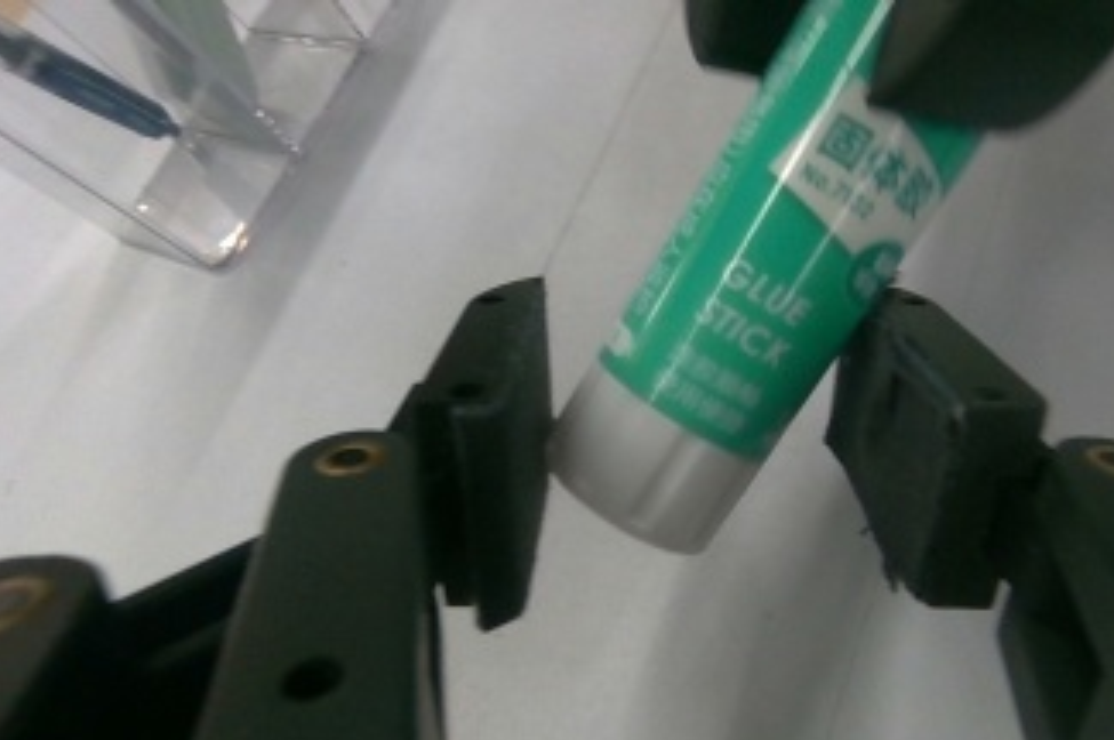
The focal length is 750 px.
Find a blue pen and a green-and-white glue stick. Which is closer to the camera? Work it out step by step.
Blue pen: pixel (53, 70), depth ≈ 16.2 cm
Green-and-white glue stick: pixel (834, 173), depth ≈ 8.1 cm
Depths: 8.1 < 16.2
Closer to the camera: green-and-white glue stick
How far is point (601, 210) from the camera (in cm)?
17.8
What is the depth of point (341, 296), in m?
0.194
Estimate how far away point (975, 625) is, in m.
0.122
